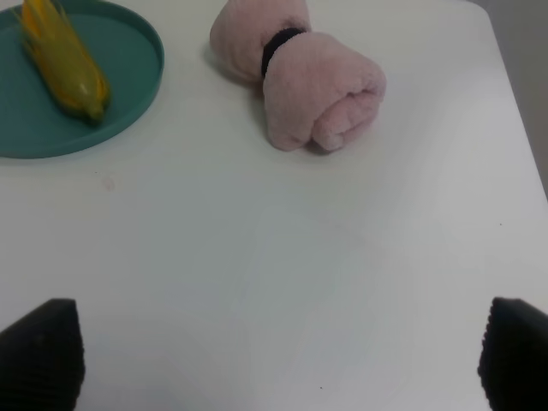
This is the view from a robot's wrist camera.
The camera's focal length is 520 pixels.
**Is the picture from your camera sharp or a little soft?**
It's a little soft, with fine details slightly blurred.

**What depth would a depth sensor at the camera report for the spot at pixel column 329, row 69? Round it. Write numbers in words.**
Forty-two centimetres.

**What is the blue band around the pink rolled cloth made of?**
The band around the pink cloth is black, not blue, and I can't tell for certain what it's made of.

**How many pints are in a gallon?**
8 pints

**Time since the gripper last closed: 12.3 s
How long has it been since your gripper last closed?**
12.3 seconds

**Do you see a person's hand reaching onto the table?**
No, there's no person's hand in view.

